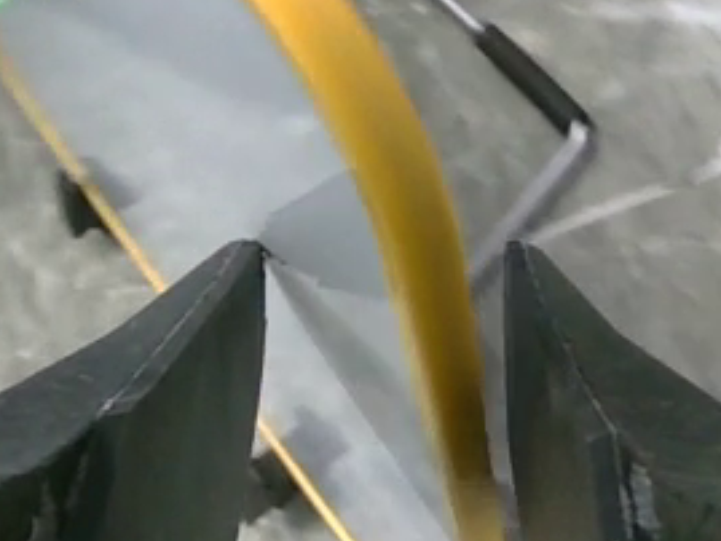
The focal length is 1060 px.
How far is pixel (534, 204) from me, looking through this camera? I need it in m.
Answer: 0.343 metres.
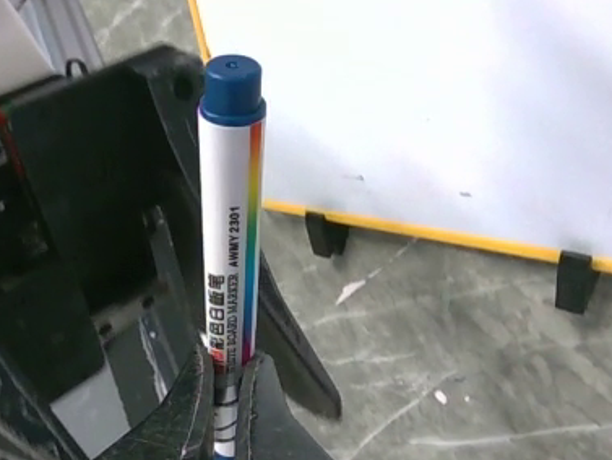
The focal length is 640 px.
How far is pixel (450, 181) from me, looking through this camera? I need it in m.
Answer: 0.324 metres.
